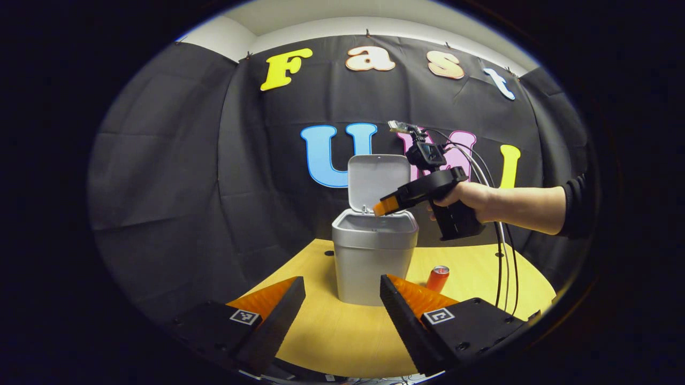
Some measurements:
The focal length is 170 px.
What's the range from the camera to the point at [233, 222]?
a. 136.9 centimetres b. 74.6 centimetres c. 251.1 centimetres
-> b
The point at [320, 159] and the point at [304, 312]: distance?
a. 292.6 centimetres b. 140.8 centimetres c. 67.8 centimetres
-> c
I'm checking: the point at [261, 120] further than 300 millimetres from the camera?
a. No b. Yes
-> b
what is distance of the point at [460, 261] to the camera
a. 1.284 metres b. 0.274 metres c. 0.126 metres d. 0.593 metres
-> d
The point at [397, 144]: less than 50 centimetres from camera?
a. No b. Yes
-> a
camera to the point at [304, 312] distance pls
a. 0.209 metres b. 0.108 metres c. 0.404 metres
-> c
